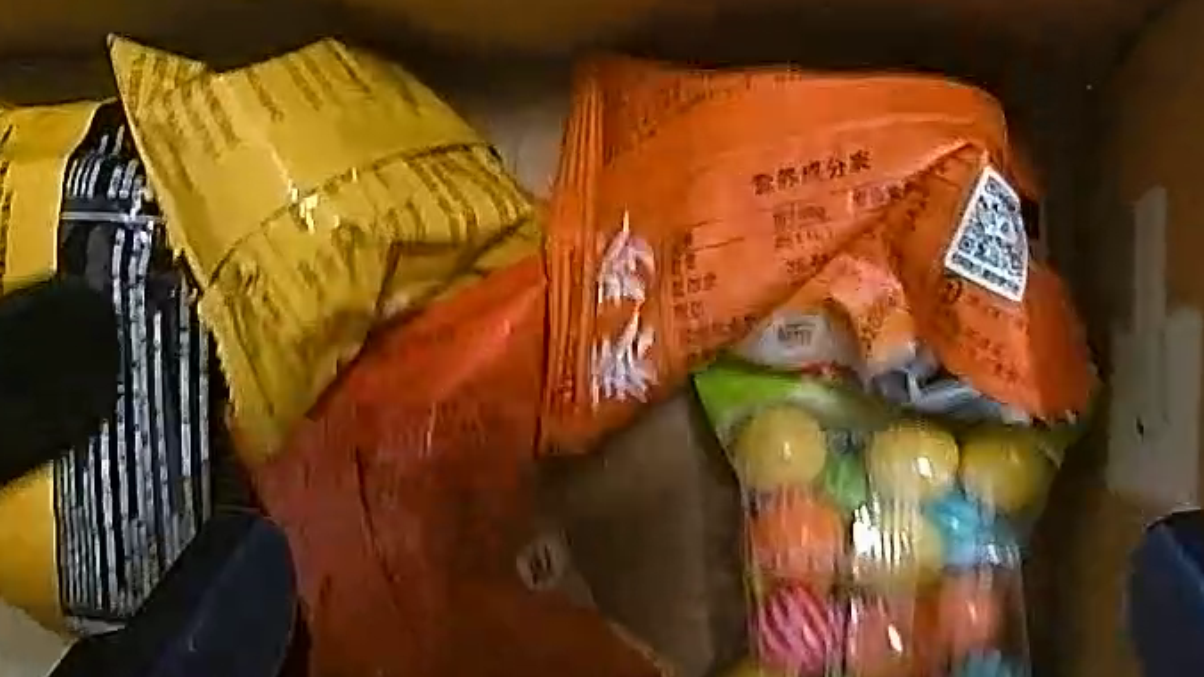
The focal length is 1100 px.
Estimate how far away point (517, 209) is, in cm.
20.0
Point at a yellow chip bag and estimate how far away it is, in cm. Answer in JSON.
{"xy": [325, 191], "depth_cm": 17.6}
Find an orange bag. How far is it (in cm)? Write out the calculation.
Location: (720, 200)
Opposite edges: (547, 253), (1033, 253)
Size in pixels = 1033 - 547 = 486 px
Real size: about 8.2 cm
Distance from the camera = focal length * real size / size in pixels = 1100 * 8.2 / 486 = 18.6 cm
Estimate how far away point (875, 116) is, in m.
0.169
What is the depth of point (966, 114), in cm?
17.1
